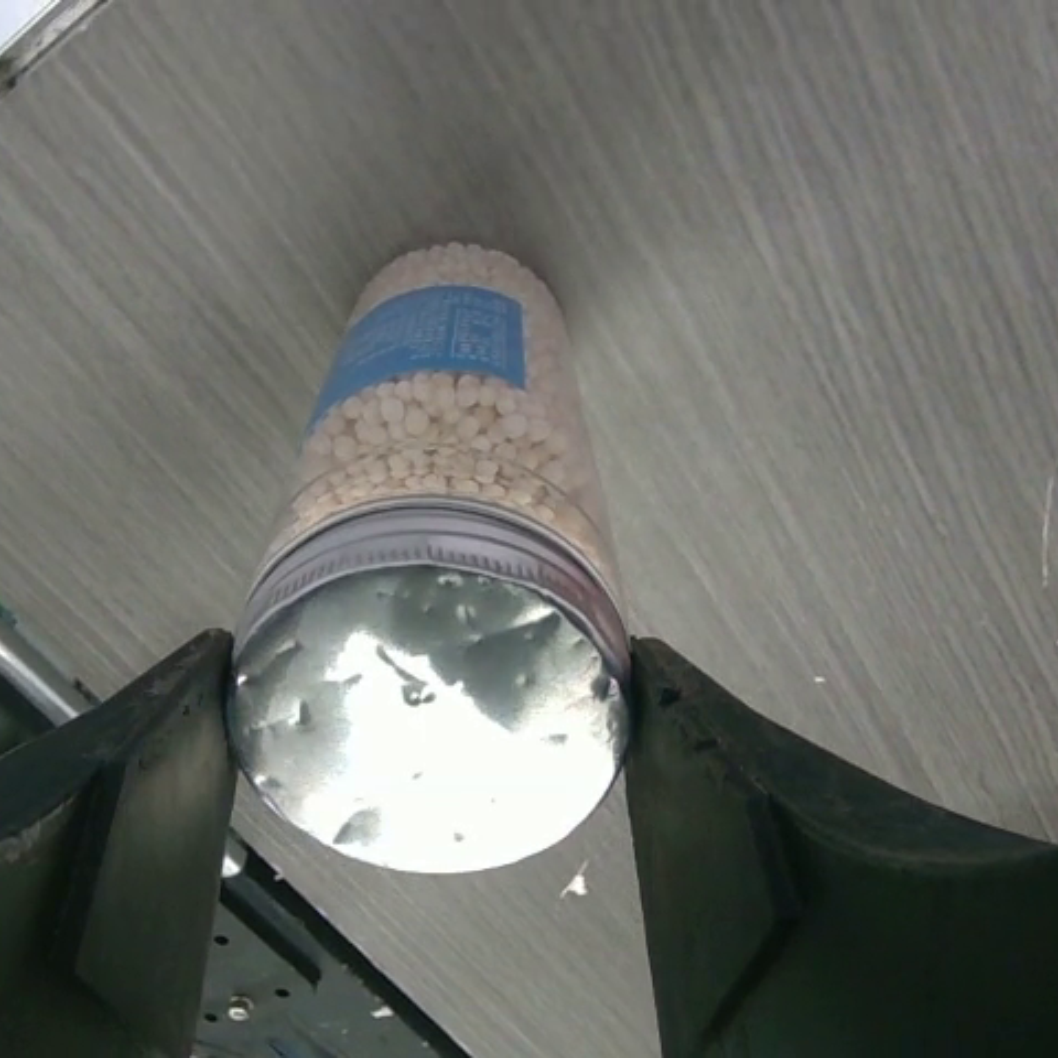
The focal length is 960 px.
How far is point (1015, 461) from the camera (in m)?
0.262
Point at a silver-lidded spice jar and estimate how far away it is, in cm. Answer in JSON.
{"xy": [426, 704], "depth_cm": 12.5}
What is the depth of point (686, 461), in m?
0.270
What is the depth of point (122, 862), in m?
0.085
